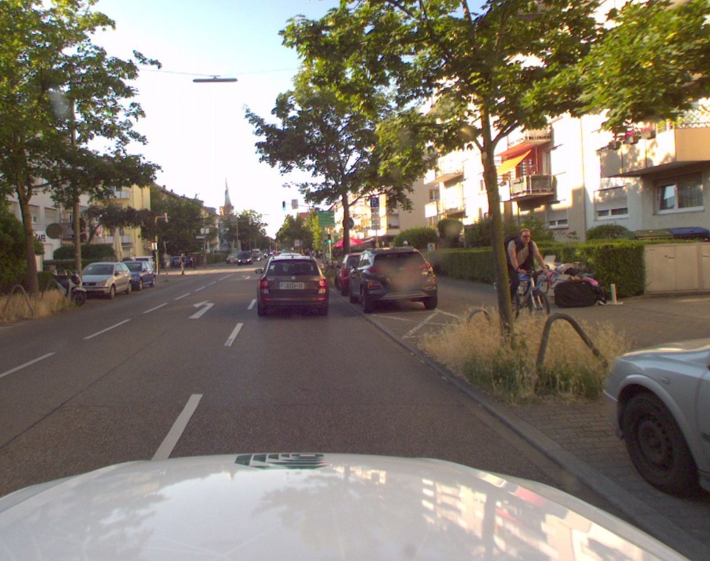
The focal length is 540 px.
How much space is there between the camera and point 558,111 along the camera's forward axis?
21.0 ft

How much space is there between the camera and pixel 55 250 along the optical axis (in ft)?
134

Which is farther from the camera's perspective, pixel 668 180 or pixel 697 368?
pixel 668 180

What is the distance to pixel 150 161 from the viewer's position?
18.3 metres

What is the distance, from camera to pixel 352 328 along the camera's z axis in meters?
10.9

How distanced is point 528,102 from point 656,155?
1621 cm

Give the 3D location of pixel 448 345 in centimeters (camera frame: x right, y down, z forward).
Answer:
(118, 85, 770)

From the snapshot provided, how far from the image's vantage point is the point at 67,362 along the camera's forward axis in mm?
7434

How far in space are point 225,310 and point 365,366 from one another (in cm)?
774

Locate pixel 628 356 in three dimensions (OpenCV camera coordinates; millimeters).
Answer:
(1751, 480, 3960)

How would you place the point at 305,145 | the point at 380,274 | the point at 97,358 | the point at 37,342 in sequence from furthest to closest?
the point at 305,145 > the point at 380,274 > the point at 37,342 > the point at 97,358

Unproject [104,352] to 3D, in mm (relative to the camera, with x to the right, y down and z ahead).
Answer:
(-4022, 1139, 8177)

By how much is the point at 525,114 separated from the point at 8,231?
21470 millimetres

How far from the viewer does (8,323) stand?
13.5 m

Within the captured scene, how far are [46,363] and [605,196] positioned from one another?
80.9ft

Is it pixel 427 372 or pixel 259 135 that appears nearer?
pixel 427 372

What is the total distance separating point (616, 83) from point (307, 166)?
2219 centimetres

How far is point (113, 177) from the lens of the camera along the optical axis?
17.4 m

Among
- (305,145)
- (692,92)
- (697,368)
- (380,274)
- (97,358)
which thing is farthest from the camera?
(305,145)

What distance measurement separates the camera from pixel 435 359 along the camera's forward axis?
774cm

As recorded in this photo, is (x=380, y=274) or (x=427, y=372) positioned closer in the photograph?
(x=427, y=372)

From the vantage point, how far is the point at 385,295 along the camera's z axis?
1324cm

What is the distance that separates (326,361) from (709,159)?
1797 centimetres
